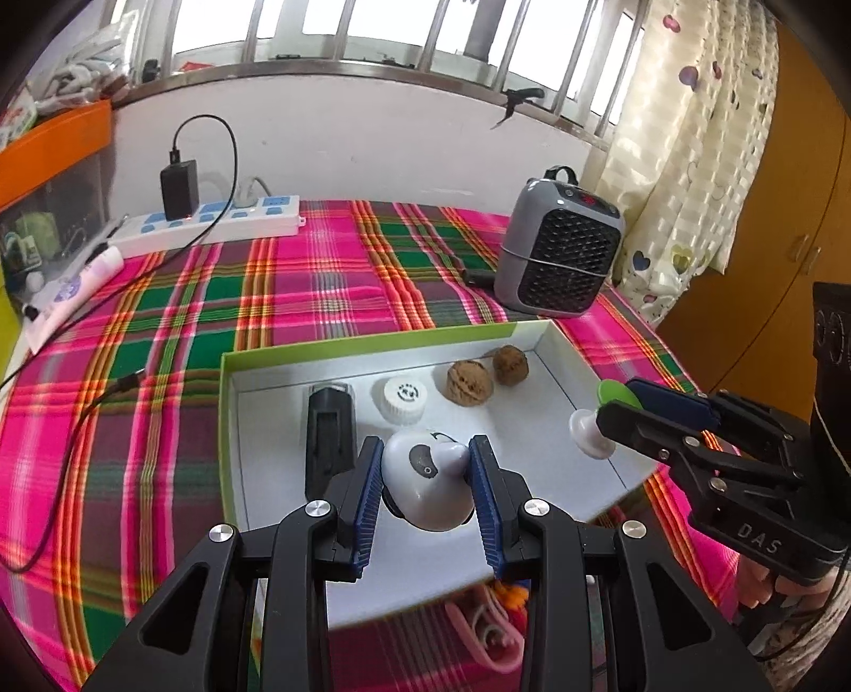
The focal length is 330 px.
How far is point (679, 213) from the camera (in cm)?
53.1
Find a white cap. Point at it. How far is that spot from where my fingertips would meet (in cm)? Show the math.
Where the fingertips would meet: pixel (424, 446), depth ~ 13.1 cm
White cap: pixel (403, 397), depth ~ 18.8 cm
Ahead = object depth - fingertip depth = 18.8 - 13.1 = 5.7 cm
Right of the fingertips ~ -1.2 cm
Down from the fingertips ~ -1.4 cm
Total distance = sqrt(ahead**2 + right**2 + down**2) = sqrt(5.7**2 + (-1.2)**2 + (-1.4)**2) = 6.0 cm
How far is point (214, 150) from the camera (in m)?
0.35
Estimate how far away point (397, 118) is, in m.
0.42
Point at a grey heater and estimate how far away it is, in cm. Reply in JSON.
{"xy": [562, 234], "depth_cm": 24.9}
